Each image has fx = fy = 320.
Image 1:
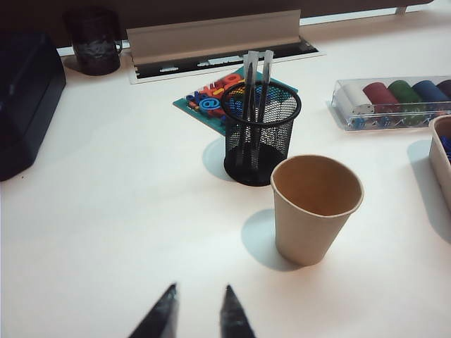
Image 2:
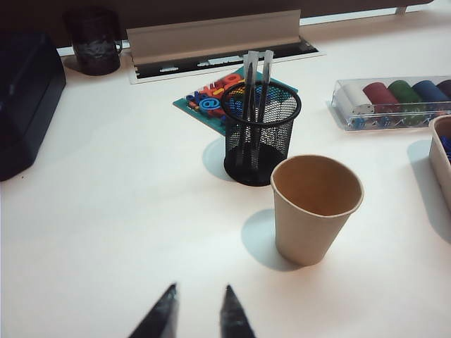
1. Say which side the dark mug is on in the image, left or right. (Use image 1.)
left
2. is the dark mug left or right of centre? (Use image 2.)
left
